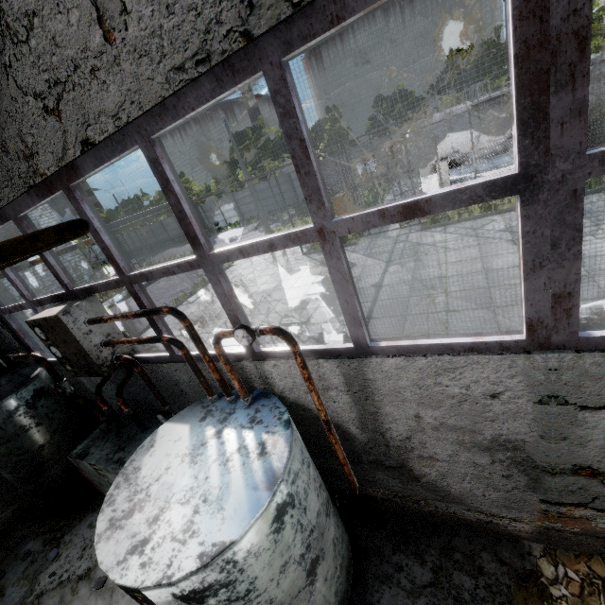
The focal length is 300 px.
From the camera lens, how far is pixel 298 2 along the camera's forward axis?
1.68m

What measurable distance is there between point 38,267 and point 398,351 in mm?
33588

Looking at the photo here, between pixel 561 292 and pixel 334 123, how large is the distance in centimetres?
4013

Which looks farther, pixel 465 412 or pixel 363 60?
pixel 363 60

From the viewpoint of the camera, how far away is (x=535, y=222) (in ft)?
6.01

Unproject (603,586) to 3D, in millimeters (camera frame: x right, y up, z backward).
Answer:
(2827, -2667, -2840)

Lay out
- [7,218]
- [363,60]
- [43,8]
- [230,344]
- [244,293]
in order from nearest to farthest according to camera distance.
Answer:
[43,8] < [7,218] < [230,344] < [244,293] < [363,60]

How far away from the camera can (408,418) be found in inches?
118

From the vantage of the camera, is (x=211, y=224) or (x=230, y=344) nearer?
(x=230, y=344)

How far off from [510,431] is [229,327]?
9.88 metres

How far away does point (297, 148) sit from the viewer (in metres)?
2.12

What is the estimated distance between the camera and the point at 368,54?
75.4 metres

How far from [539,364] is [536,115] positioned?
1.66 metres

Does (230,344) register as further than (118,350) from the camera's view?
Yes

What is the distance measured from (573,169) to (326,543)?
12.2ft

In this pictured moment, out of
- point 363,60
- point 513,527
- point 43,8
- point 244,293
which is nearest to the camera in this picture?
point 43,8

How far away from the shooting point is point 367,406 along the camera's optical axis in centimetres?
315

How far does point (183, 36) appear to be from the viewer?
1978 mm

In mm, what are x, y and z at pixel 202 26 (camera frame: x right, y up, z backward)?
(-630, 1740, -1910)

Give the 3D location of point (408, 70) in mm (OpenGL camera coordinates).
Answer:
(26169, 57108, -74438)

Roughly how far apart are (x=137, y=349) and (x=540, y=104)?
46.2 ft

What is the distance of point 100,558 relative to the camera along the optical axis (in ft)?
8.07

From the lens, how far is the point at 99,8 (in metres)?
2.08
